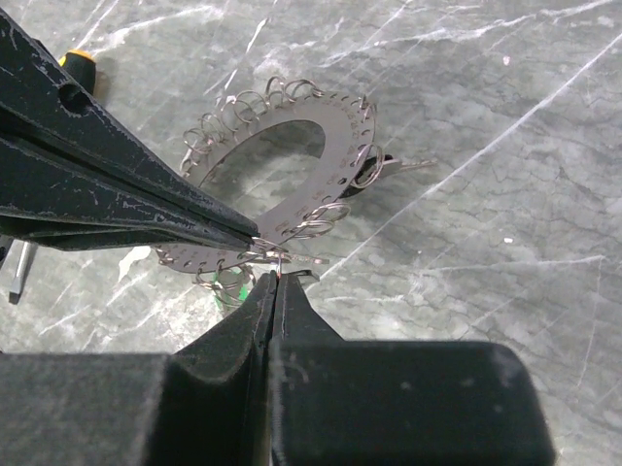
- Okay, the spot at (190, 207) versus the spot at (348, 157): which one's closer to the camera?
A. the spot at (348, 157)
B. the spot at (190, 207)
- B. the spot at (190, 207)
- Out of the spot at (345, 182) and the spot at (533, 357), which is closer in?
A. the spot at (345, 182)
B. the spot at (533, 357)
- A. the spot at (345, 182)
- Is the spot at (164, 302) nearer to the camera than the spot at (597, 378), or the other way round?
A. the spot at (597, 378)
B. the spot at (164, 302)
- A. the spot at (597, 378)
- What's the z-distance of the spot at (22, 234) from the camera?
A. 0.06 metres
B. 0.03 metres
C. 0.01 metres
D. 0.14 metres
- D. 0.14 metres
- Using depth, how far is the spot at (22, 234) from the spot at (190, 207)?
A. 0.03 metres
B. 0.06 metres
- B. 0.06 metres
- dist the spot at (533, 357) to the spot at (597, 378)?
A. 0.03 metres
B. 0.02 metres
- A. 0.03 metres
